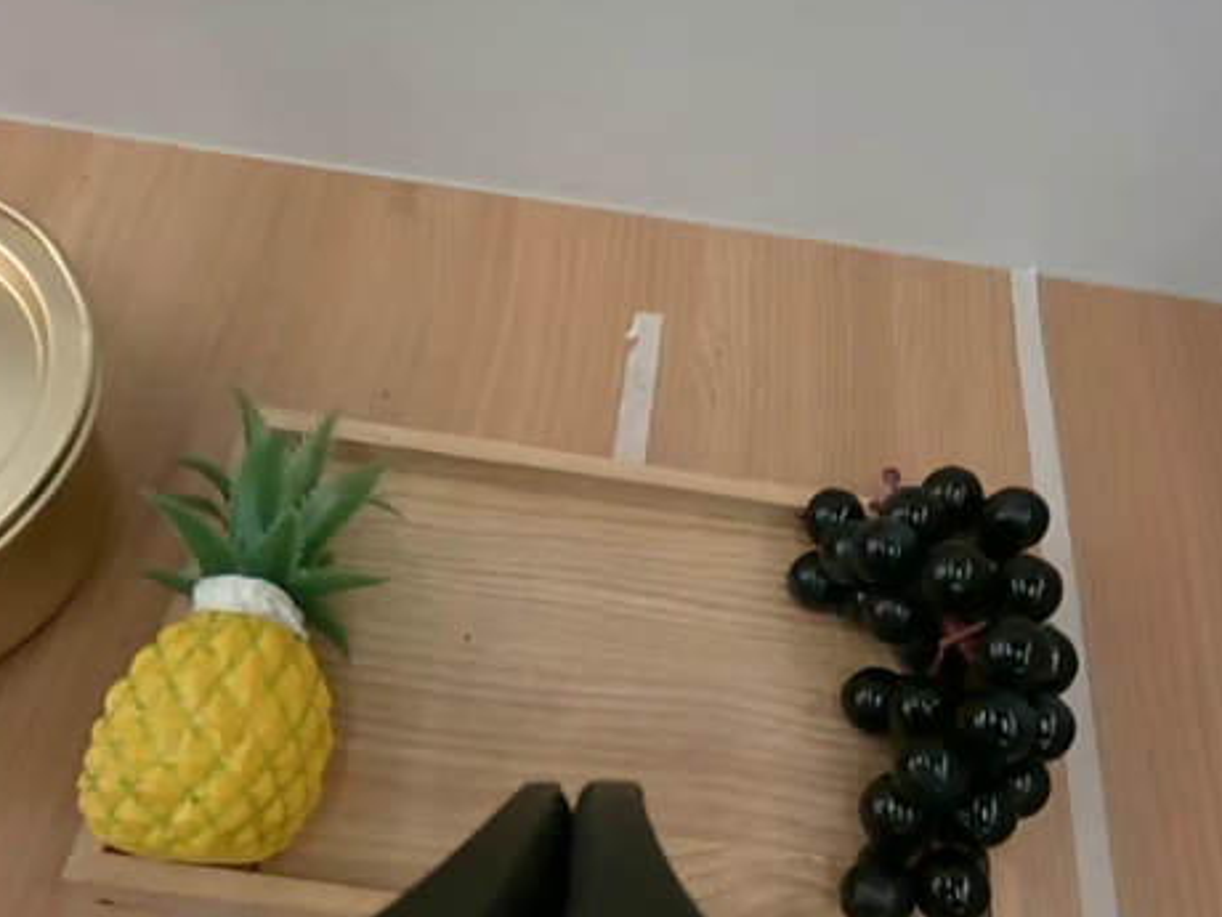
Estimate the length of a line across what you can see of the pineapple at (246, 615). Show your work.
Real size: about 11.6 cm
Opposite edges: (183, 859), (292, 442)
Size in pixels = sqrt((292 - 183)^2 + (859 - 442)^2) = 431 px
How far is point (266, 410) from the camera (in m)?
0.352
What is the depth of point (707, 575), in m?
0.357
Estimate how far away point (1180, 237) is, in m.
0.442
